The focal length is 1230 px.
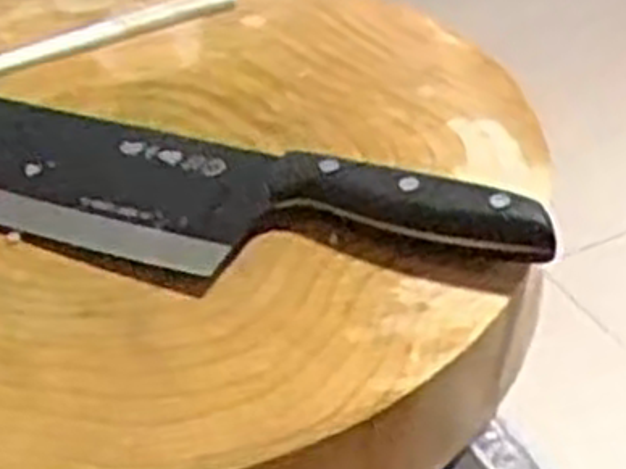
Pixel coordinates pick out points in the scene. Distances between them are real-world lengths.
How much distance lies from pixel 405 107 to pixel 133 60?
137 mm

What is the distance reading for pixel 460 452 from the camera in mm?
491

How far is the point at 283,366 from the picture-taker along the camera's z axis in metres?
0.452

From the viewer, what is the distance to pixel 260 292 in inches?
18.95

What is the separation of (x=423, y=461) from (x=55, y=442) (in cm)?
14.3

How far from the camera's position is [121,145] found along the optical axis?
1.764ft

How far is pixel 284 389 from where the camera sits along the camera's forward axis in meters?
0.441

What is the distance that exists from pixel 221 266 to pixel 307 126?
0.111m

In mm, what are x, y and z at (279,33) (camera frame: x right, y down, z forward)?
(-17, -105, 644)

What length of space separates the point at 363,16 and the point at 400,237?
0.201 m

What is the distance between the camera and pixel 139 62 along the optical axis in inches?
24.01

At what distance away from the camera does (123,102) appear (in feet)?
1.916

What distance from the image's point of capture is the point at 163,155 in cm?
53.1

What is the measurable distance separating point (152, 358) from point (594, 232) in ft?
4.747

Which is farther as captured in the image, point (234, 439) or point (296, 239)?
point (296, 239)

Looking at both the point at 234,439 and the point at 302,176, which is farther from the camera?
the point at 302,176

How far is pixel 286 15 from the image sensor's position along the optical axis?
65.3 cm

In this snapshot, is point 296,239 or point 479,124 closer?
point 296,239

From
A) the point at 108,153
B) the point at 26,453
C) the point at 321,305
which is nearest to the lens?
the point at 26,453

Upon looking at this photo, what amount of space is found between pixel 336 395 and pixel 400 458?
0.147ft

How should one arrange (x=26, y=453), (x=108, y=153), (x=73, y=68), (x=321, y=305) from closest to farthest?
1. (x=26, y=453)
2. (x=321, y=305)
3. (x=108, y=153)
4. (x=73, y=68)

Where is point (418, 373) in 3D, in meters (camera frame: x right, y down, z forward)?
(0.039, 0.051, 0.449)

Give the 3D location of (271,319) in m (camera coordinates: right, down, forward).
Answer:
(-0.016, 0.033, 0.472)
